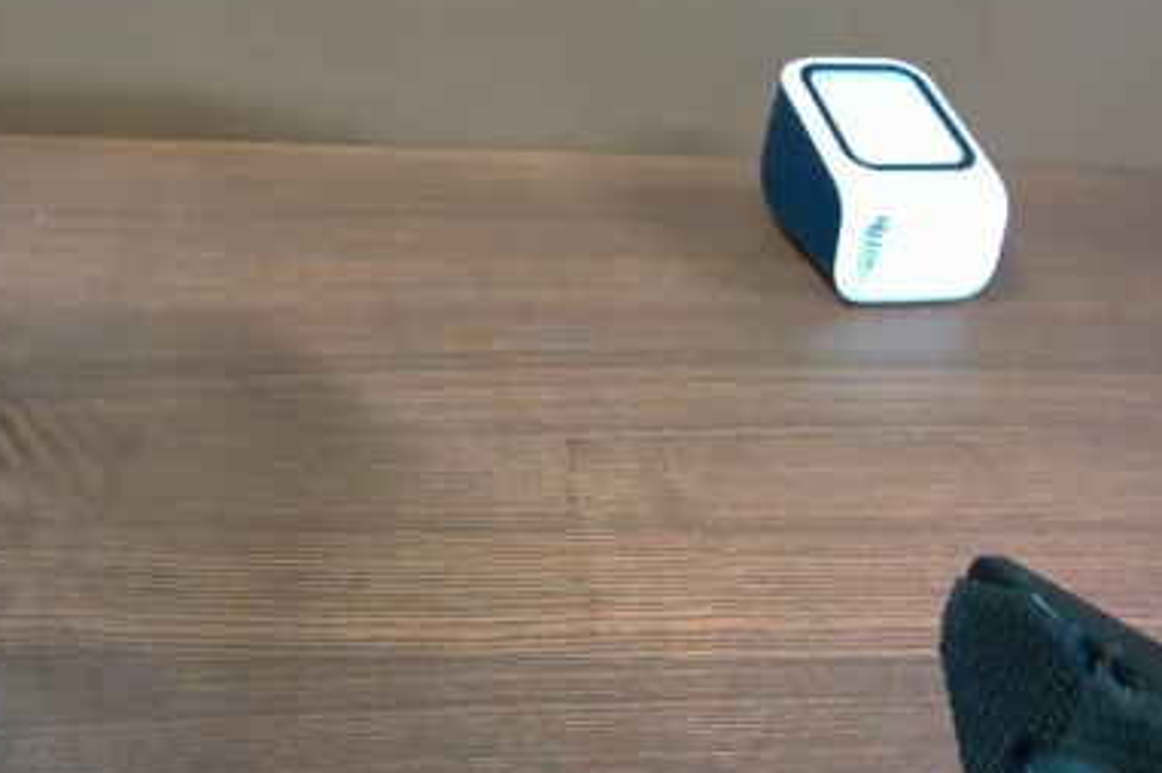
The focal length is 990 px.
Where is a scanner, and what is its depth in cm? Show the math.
Location: (883, 181)
Edges: (761, 181), (1002, 181)
Span in the image = 1002 - 761 = 241 px
Real span ~ 11.8 cm
Depth = focal length * real span / span in the image = 990 * 11.8 / 241 = 48.5 cm
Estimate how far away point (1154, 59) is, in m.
0.622
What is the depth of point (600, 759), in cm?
27.2
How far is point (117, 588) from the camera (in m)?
0.315
